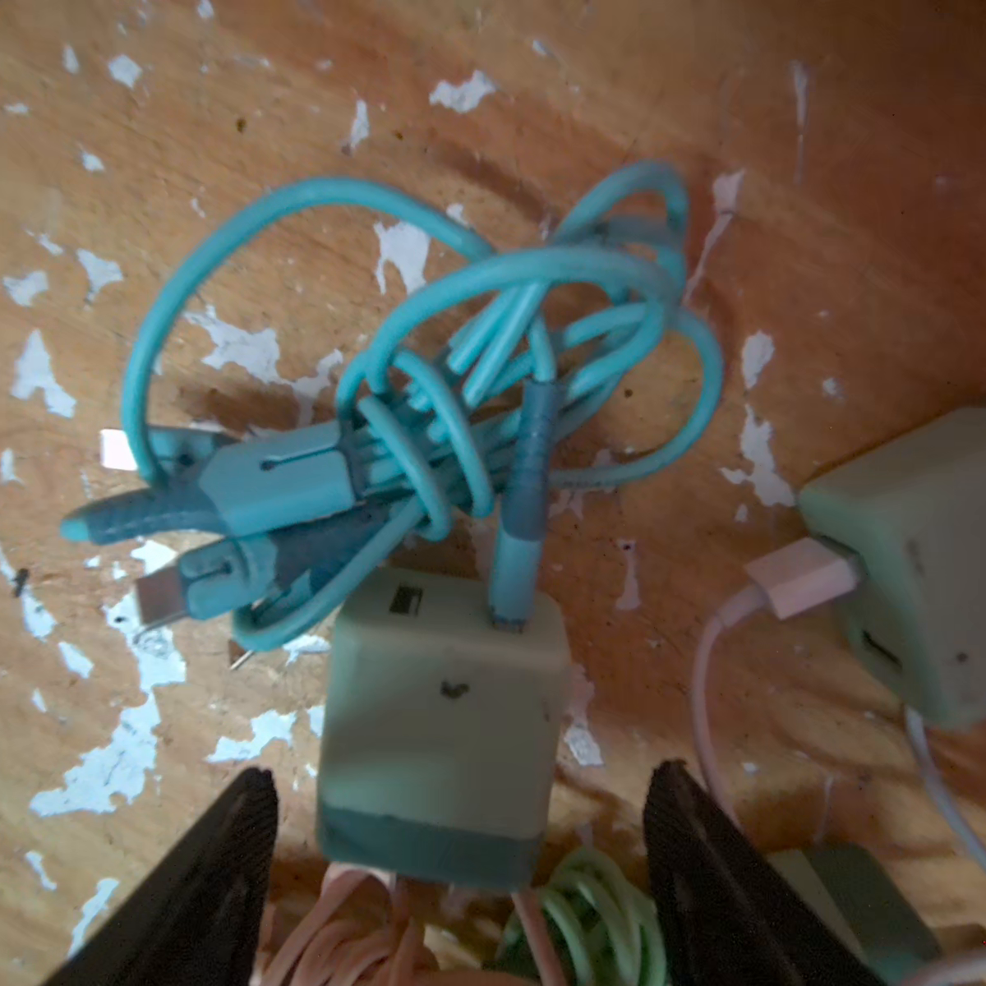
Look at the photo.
[request] Is the strip of image to the left of the pink connector narrower than the strip to its right?
[reply] no
[request] If the frame were rotated by one half-turn, where would the pale green charger cube @ (442, 717) sit relative to the pink connector, left or right?
[reply] right
